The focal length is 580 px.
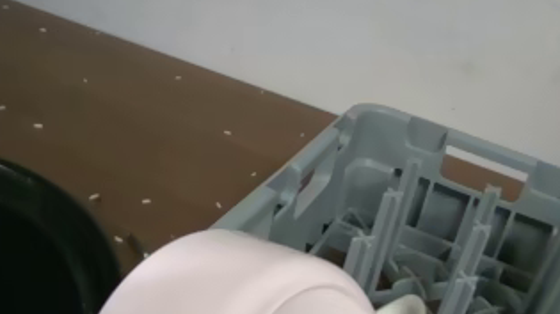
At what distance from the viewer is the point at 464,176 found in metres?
0.424

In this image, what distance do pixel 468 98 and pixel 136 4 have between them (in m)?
0.413

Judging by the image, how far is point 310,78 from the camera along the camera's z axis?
666mm

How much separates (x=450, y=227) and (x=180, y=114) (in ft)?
0.962

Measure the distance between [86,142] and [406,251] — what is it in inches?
11.05

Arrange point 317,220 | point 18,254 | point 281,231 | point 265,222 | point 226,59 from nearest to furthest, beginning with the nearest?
point 265,222 < point 281,231 < point 18,254 < point 317,220 < point 226,59

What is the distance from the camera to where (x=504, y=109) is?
22.90 inches

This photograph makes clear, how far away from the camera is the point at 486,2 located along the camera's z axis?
1.819ft

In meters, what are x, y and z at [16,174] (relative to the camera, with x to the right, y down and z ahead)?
(-0.172, 0.012, 0.412)

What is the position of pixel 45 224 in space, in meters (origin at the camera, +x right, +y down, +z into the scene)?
(-0.146, 0.043, 0.388)

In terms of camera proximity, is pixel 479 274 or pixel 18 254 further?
pixel 479 274

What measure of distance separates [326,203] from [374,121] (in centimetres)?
7.1

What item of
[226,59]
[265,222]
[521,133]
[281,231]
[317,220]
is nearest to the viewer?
[265,222]

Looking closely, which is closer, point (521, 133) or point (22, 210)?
point (22, 210)

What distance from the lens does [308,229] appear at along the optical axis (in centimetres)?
38.2

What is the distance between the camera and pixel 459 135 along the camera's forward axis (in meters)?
0.409

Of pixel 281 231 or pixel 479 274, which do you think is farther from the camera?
pixel 479 274

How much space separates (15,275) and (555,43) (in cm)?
49.4

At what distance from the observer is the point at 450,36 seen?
0.581 m

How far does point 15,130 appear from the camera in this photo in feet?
1.668

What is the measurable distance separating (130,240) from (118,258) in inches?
0.77

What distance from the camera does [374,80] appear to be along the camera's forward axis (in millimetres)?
634

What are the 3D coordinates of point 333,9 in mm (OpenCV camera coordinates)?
(60, -159, 627)
